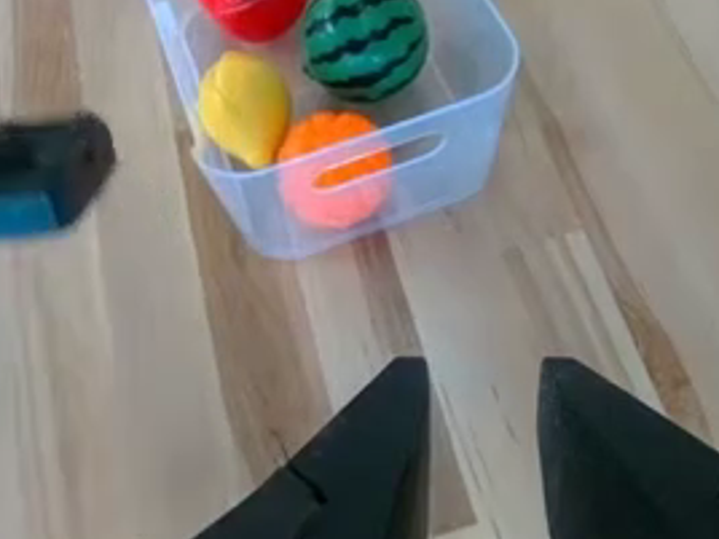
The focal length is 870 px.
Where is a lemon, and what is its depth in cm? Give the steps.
Location: (242, 103)
Opposite edges: (224, 151), (264, 57)
Size in the image = √((264 − 224)² + (151 − 57)²) = 102 px
Actual size ≈ 4.8 cm
Distance = focal length × actual size / size in the image = 870 × 4.8 / 102 = 40.9 cm
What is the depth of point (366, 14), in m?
0.396
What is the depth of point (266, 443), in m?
0.362
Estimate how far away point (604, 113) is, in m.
0.439
